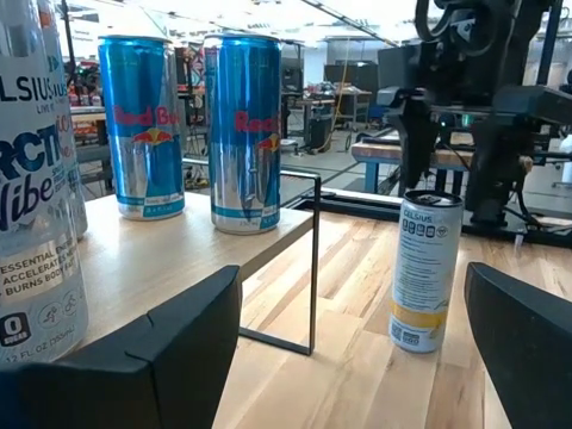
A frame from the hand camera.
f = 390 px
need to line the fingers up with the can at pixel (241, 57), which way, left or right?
For the can at pixel (241, 57), it's left.
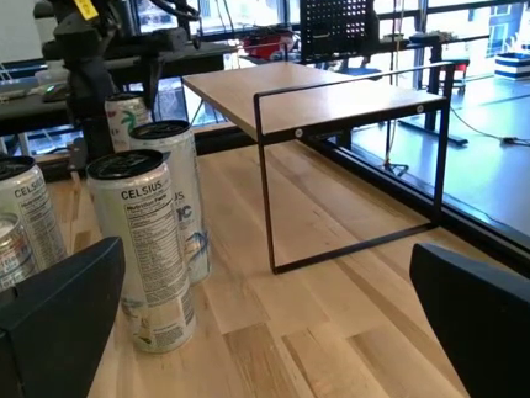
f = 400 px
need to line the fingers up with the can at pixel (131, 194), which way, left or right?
For the can at pixel (131, 194), it's left.
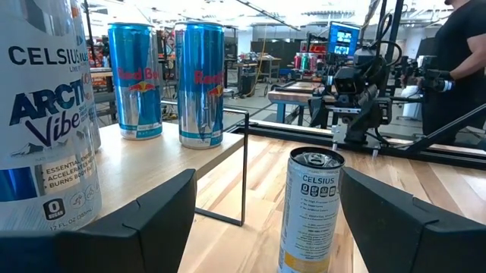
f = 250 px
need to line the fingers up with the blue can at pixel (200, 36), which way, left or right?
For the blue can at pixel (200, 36), it's left.
